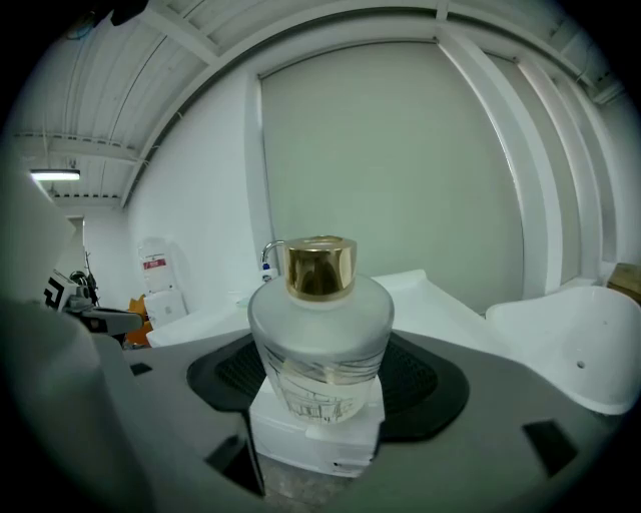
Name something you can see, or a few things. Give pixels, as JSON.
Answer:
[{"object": "bottle", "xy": [322, 330]}]

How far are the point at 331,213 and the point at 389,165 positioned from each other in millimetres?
399

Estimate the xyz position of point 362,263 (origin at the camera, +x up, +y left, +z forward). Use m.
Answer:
(-0.039, -0.208, 0.759)

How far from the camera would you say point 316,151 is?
766 mm

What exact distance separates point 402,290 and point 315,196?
623 mm

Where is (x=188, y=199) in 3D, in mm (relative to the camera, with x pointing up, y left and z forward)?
(410, 977, 866)

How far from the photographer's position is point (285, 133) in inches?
31.69

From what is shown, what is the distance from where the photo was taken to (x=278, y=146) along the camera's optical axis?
0.826 meters

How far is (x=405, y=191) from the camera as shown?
2.199ft

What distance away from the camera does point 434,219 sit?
64.4 centimetres

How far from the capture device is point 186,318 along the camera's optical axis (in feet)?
1.786

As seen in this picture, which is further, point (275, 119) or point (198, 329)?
point (275, 119)

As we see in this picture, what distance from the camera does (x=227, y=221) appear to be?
2.553ft

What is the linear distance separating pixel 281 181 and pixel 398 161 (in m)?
0.659

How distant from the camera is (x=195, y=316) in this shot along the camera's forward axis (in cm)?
57.4

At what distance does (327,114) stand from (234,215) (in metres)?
0.821

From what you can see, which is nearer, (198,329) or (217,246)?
(198,329)

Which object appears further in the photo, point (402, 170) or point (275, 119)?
point (275, 119)
